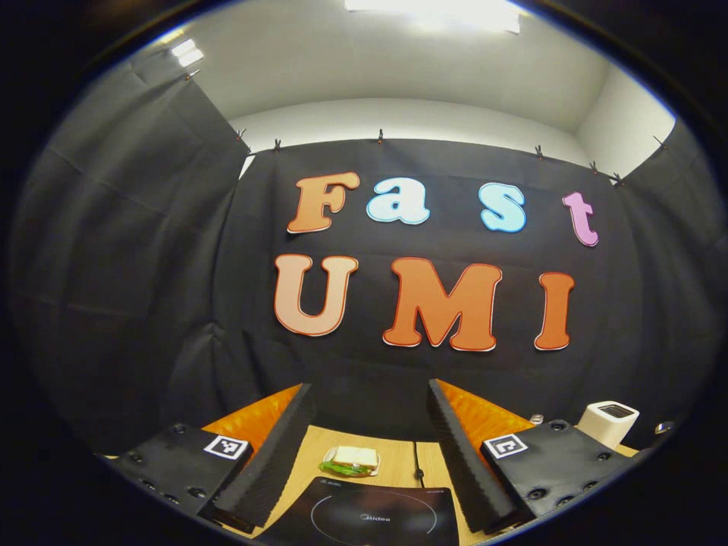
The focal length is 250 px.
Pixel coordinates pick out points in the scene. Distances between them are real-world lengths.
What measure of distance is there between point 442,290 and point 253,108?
10.292 ft

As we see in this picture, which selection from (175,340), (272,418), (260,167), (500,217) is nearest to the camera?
(272,418)

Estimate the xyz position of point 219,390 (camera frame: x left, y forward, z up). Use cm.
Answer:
(50.1, 62.5, -45.8)

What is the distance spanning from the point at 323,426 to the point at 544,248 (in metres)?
1.00

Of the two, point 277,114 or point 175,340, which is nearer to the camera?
point 175,340

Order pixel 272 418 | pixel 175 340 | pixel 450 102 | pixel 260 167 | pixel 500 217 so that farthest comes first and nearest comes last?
pixel 450 102, pixel 260 167, pixel 500 217, pixel 175 340, pixel 272 418

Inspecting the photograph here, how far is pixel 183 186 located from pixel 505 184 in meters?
1.19

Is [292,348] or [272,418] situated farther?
[292,348]

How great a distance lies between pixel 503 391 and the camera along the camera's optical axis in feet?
1.75

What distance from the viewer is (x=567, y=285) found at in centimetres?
56.5

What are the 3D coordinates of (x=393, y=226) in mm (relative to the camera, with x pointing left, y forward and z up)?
(-96, 767, 173)

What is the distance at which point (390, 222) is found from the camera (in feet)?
2.55

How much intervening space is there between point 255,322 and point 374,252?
0.48 meters

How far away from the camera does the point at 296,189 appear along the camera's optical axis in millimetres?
921

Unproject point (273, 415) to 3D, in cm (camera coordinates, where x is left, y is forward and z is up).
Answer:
(4.7, 9.8, -8.4)

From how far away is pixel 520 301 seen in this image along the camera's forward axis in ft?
1.95

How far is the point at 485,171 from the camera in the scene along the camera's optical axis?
790mm

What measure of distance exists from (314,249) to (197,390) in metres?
0.69

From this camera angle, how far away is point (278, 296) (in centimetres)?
75.7

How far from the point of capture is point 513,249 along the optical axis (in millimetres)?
654

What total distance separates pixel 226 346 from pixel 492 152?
4.561ft

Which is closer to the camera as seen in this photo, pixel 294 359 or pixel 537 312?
pixel 537 312

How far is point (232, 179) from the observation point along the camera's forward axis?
0.90 meters
